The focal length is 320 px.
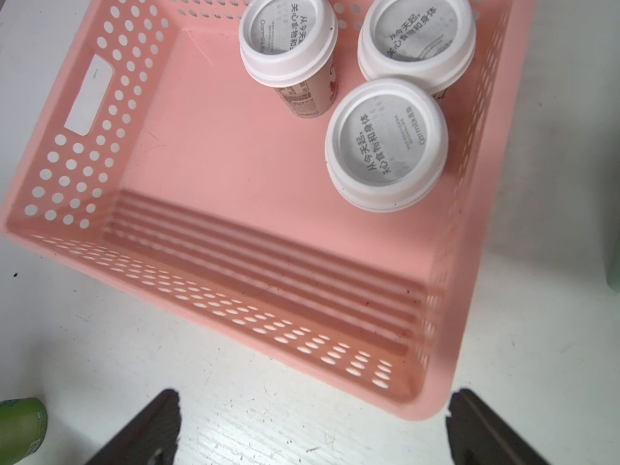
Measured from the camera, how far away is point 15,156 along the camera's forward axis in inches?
14.92

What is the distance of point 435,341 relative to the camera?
6.21 inches

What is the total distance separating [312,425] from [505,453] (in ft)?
0.644

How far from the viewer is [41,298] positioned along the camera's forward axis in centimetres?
32.9

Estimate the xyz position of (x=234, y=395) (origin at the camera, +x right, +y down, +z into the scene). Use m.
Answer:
(-0.060, 0.122, 0.259)

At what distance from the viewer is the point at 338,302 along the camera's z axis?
0.248 metres

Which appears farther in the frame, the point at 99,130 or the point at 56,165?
the point at 99,130

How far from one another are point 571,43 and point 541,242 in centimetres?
15.0

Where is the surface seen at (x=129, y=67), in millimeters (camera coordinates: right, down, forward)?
(-172, -147, 299)

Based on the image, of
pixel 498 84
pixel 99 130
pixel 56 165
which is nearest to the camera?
pixel 498 84

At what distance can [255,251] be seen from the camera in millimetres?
274

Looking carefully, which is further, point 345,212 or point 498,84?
point 345,212

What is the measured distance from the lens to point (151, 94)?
33.1 centimetres

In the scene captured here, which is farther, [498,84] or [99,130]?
[99,130]

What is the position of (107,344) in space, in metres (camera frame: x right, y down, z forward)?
(-0.188, 0.097, 0.298)

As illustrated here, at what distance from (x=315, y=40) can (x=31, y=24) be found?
458 millimetres

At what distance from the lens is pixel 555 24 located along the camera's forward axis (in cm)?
24.5

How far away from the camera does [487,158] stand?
163mm

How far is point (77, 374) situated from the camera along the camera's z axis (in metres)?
0.300

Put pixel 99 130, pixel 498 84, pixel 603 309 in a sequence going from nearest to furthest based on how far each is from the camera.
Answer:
pixel 498 84
pixel 603 309
pixel 99 130

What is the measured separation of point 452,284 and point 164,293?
17.3 cm

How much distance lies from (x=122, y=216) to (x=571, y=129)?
393 millimetres

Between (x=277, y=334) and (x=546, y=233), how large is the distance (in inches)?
7.75
